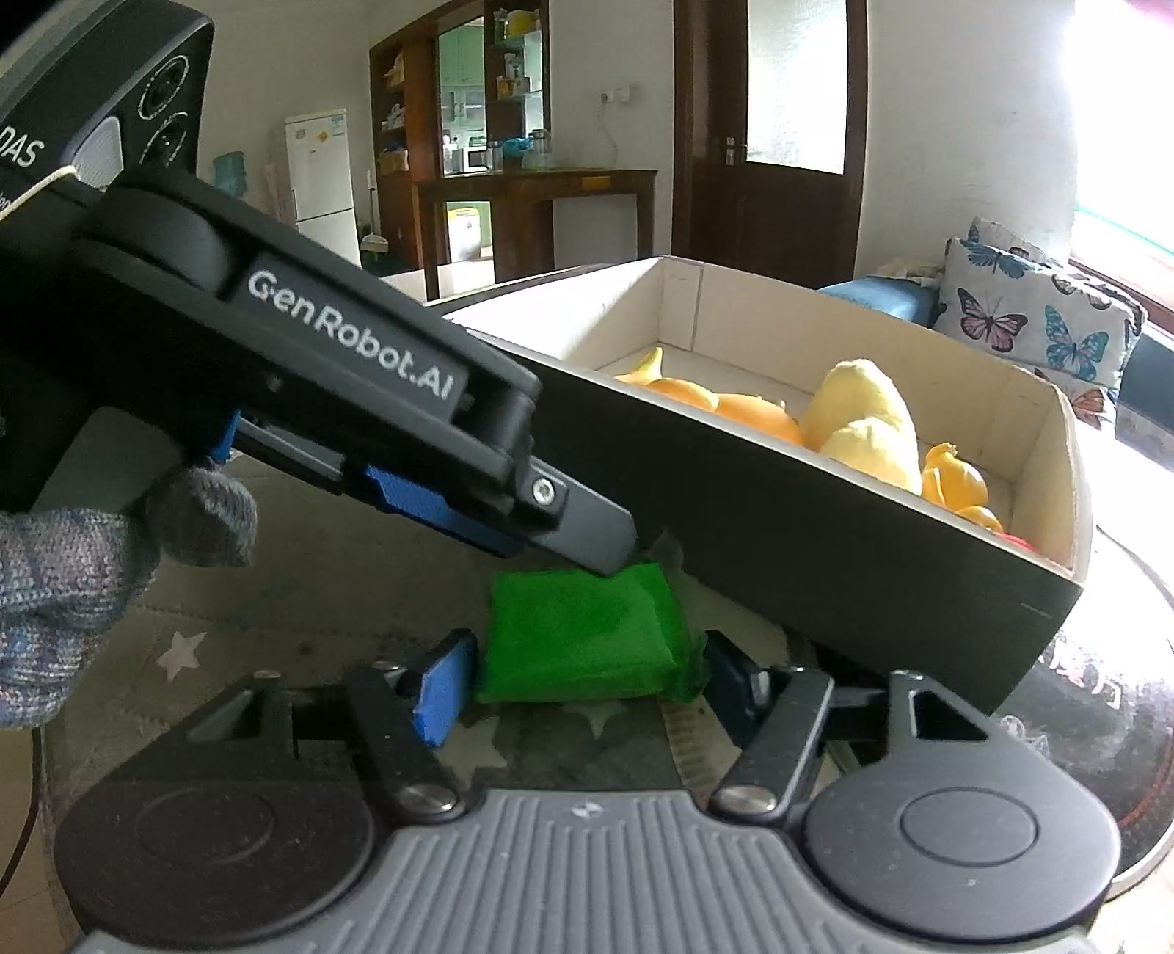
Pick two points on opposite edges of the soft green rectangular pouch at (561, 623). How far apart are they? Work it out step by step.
Actual size ≈ 5.2 cm
Edge pixels: (486, 624), (688, 622)
Size in the image = sqrt((688 - 486)^2 + (624 - 622)^2) = 202 px
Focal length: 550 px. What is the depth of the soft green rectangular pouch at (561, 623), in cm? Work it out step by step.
Depth = focal length * actual size / size in the image = 550 * 5.2 / 202 = 14.2 cm
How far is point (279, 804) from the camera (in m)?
0.050
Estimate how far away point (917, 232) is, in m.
1.458
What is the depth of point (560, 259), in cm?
285.0
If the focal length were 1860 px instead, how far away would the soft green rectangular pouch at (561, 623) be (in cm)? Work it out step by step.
Depth = focal length * actual size / size in the image = 1860 * 5.2 / 202 = 47.9 cm
